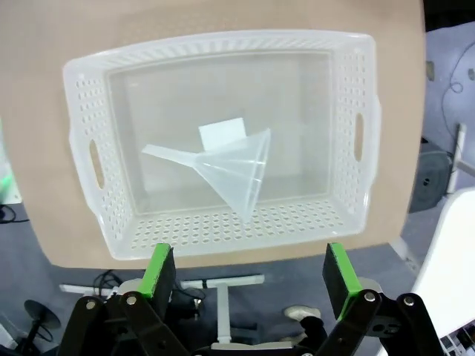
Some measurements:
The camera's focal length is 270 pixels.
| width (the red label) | Red label not visible |
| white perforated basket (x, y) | (349, 133) |
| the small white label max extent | 0.05 m |
